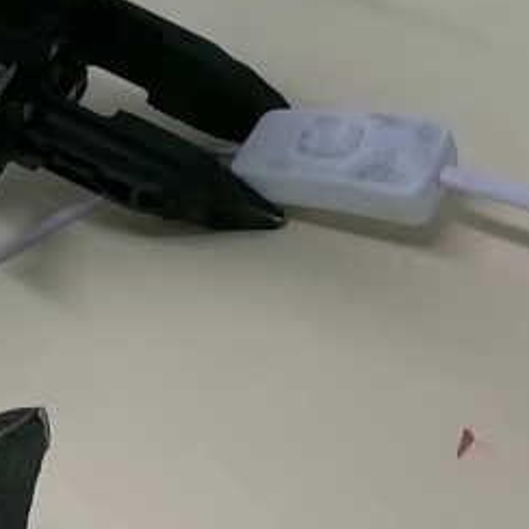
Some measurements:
Input: How much is the width of the small white oblong plastic switch at 350,161?
1) 125 millimetres 2) 59 millimetres 3) 28 millimetres 4) 267 millimetres
Output: 3
